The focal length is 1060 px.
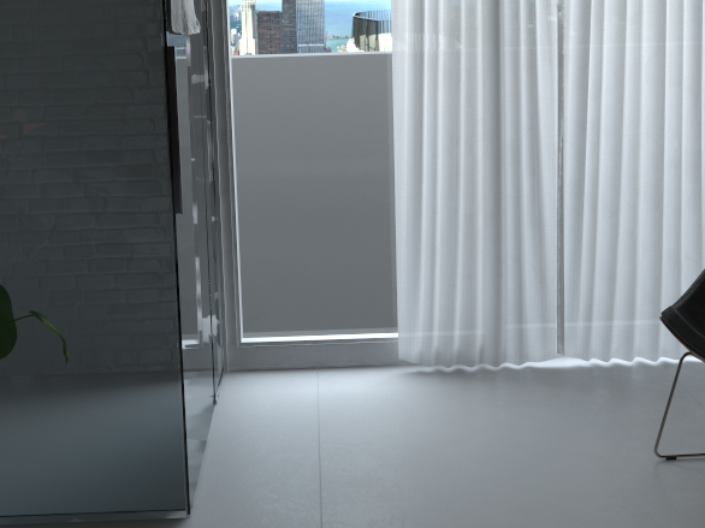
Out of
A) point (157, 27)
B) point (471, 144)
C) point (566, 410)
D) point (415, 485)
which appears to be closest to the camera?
point (157, 27)

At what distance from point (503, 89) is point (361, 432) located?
1.35m

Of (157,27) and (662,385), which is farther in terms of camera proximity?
(662,385)

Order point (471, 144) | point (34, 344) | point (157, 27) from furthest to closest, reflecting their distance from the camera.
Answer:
point (471, 144), point (34, 344), point (157, 27)

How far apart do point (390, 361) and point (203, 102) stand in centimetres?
125

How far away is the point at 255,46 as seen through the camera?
389 cm

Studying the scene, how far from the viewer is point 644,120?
393cm

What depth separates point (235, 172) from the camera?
4.00m

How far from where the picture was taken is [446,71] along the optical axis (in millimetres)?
3833

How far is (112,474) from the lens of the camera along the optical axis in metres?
2.91

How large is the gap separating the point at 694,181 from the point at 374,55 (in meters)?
1.27

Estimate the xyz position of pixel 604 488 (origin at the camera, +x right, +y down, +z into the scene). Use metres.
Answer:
(0.71, 0.63, 3.06)

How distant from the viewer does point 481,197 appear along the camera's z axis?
13.0 feet

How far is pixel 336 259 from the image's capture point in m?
4.09

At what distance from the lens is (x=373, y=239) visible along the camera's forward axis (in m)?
4.08

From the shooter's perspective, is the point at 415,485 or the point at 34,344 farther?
the point at 415,485

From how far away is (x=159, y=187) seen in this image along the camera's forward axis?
8.98 ft

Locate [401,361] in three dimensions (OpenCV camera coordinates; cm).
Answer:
(19, 37, 414)

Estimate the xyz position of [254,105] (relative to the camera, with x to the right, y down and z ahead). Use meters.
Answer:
(-0.37, -0.60, 3.94)

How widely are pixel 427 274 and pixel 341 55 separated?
0.88 metres

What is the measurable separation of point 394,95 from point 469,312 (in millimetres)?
860

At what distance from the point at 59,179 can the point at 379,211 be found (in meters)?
1.58

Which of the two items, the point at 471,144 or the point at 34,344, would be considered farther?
the point at 471,144
